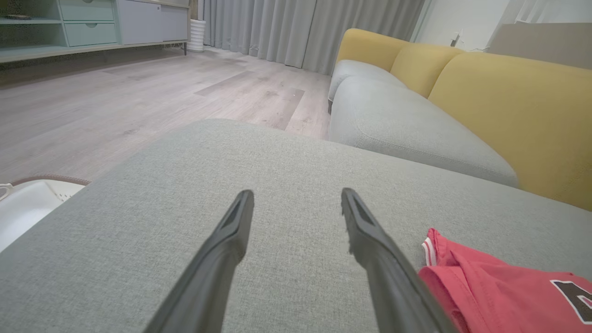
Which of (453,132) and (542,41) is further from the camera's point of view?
(542,41)

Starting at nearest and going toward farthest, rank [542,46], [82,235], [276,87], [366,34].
1. [82,235]
2. [542,46]
3. [276,87]
4. [366,34]

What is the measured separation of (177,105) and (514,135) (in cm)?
168.2

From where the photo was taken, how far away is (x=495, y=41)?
1470mm

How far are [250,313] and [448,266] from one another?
7.46 inches

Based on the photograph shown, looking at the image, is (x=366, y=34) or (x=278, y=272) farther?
(x=366, y=34)

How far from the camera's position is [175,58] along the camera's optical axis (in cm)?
243.0

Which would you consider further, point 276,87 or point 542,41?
point 276,87

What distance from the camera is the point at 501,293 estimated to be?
0.181 m

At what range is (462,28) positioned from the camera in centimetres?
188.0

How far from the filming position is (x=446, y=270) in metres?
0.189

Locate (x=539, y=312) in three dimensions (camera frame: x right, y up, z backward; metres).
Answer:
(0.203, -0.114, -0.172)

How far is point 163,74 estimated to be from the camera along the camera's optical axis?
189.8 centimetres

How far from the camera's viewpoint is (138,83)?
1.601 metres

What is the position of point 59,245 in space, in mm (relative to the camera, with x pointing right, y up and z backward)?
(-216, -64, -195)

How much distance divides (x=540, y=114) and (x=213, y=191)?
1.035 metres

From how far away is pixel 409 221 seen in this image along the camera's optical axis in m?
0.288

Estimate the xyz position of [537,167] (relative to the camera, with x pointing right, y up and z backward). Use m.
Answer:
(0.757, 0.027, -0.669)

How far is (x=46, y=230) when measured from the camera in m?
0.208

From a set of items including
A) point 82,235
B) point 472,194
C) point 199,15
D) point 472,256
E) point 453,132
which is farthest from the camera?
point 199,15

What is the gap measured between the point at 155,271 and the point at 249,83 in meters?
2.234

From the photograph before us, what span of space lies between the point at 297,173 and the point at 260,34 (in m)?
3.895

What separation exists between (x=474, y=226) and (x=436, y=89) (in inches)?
58.31
